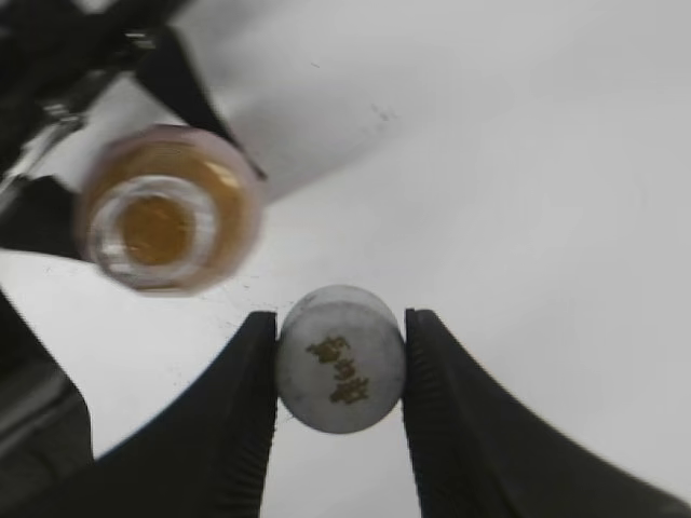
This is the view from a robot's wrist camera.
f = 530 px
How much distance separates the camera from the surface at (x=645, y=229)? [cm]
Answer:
The camera is 41.2 cm from the surface at (x=645, y=229).
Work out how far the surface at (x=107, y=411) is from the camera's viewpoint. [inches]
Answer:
13.8 in from the camera.
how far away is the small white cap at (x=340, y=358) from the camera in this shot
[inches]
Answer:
I'd estimate 4.4 in.
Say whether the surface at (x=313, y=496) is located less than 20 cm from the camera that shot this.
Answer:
No
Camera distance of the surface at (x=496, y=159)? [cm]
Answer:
37.9 cm from the camera.
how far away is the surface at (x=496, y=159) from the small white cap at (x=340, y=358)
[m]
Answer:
roughly 0.299 m
